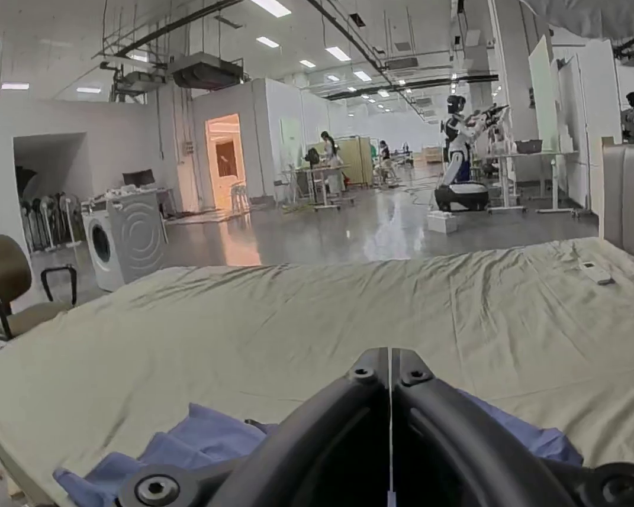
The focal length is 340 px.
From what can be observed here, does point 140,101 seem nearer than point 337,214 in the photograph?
No

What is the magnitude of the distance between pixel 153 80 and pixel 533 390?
8843 millimetres

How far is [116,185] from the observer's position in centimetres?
673.9

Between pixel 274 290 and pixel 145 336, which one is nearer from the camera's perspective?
pixel 145 336

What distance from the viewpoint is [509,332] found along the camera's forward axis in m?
0.608

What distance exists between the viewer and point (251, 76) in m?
7.659

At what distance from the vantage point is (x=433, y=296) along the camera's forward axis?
858mm

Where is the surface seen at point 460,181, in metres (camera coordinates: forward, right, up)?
(4.068, 1.877, 0.933)

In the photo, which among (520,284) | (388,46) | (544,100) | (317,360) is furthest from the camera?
(388,46)

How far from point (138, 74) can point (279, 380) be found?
8372 millimetres

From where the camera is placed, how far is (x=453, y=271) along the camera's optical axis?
988 mm

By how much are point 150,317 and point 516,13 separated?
684.8 cm

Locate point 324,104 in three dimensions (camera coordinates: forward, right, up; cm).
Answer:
(756.2, 7.2, 355.8)

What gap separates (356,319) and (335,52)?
25.810ft

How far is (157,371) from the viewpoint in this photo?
0.698m

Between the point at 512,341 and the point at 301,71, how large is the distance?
8509mm

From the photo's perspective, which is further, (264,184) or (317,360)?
(264,184)

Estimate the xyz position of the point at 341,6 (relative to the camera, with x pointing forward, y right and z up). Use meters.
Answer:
(6.807, 0.315, 6.052)

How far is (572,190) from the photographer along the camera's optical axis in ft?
10.548

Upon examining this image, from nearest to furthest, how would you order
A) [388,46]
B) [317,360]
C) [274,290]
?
[317,360], [274,290], [388,46]

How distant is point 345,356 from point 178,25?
20.910 feet

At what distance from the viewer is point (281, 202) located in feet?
24.198

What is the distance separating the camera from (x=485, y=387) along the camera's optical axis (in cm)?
48.3
